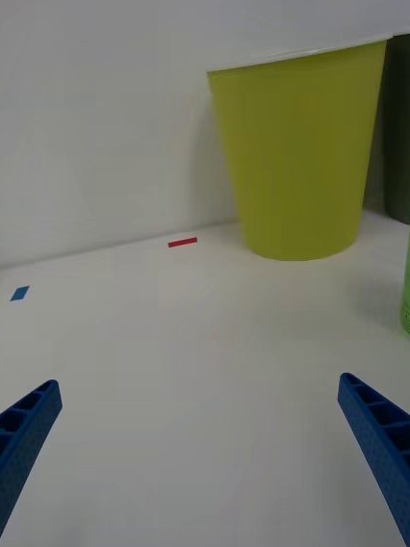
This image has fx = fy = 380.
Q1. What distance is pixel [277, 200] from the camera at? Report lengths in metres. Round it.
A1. 0.45m

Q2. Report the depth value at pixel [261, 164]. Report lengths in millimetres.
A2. 430mm

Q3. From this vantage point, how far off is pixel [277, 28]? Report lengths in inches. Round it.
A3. 20in

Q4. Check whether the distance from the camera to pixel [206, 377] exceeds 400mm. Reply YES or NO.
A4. NO

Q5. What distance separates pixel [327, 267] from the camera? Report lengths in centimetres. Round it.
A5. 46cm

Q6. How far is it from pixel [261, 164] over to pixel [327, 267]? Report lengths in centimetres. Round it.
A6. 15cm

